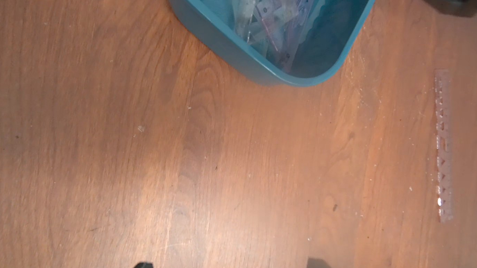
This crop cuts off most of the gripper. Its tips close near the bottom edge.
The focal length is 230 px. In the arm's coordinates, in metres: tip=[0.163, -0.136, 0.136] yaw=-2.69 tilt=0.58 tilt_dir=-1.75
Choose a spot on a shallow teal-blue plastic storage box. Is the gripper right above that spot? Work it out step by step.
Shallow teal-blue plastic storage box: pixel (192, 10)
Spot straight below the gripper: (183, 190)
Gap right in the image ~ -0.001 m
Gap up in the image ~ 0.131 m
Image right, in the arm's axes = (cos(yaw), sin(yaw)) = (cos(-2.69), sin(-2.69)) = (-0.900, -0.436)
Image up, in the arm's axes = (-sin(yaw), cos(yaw)) = (0.436, -0.900)
Move = gap right * image right + gap up * image up = -0.001 * (-0.900, -0.436) + 0.131 * (0.436, -0.900) = (0.058, -0.117) m
New position = tip + move = (0.163, -0.136) + (0.058, -0.117) = (0.221, -0.253) m
Distance to move = sqrt(0.058**2 + (-0.117)**2) = 0.131 m
Lined up (within 0.02 m)? 0.131 >= 0.02, so no
